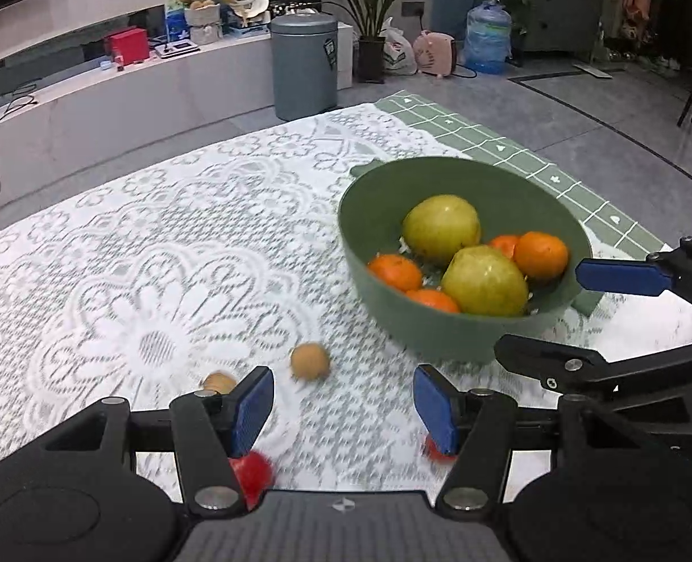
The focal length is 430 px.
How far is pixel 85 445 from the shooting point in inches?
3.05

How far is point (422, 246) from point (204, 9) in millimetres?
1536

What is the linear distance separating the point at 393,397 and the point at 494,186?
213 mm

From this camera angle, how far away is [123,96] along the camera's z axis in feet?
4.105

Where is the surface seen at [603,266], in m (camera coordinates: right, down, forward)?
(0.136, -0.007, 0.195)

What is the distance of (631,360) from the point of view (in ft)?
0.410

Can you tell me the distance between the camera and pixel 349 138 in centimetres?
56.5

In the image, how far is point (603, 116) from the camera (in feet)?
6.193

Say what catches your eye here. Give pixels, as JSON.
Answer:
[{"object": "green bowl", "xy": [369, 270]}, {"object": "white lace cloth", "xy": [114, 258]}]

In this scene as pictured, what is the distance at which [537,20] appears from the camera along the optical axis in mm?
2172

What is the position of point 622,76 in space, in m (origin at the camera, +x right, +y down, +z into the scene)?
(2.325, -1.697, 2.698)

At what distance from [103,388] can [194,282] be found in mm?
127

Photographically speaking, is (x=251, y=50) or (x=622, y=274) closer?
(x=622, y=274)

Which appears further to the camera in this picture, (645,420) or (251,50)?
(251,50)

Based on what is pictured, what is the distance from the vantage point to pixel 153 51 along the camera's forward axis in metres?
1.349

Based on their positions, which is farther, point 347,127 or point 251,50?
point 251,50

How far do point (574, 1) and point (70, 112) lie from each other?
10.357ft

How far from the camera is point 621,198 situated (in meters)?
1.294
